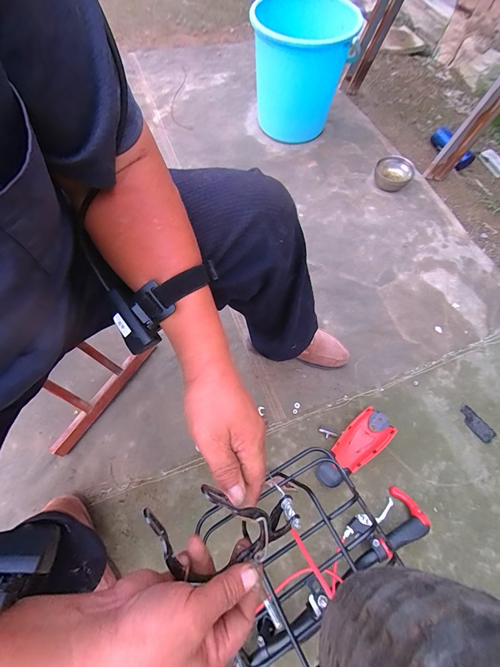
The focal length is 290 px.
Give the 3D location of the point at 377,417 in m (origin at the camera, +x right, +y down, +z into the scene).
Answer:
(0.291, 0.192, 0.658)

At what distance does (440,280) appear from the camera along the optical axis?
0.833 metres

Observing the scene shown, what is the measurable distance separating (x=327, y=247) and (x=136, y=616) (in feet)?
2.937

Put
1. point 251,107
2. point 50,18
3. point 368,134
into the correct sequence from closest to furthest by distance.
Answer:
point 50,18
point 368,134
point 251,107

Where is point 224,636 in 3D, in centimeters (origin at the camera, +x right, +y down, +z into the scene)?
(-2.0, 24.0, 22.7)

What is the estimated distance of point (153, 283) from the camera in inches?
10.52

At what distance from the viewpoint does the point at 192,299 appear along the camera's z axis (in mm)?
276

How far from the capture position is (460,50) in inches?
46.47

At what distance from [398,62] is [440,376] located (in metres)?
1.497

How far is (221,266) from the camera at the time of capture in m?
0.329

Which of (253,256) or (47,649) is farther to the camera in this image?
(253,256)

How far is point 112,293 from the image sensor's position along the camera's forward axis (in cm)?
30.3

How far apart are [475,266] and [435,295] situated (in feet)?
0.535

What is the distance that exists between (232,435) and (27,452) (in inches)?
24.56

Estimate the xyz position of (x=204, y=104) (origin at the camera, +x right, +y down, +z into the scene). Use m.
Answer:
(-0.195, -0.988, 1.242)

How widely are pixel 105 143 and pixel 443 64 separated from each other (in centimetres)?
178.2

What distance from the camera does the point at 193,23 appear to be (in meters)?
1.679

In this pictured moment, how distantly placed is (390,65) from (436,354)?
1.452m

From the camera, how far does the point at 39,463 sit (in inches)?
24.18

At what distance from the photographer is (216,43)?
1512mm

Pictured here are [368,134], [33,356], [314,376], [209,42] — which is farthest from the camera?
[209,42]

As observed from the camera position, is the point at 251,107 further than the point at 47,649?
Yes

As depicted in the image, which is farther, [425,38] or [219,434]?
[425,38]
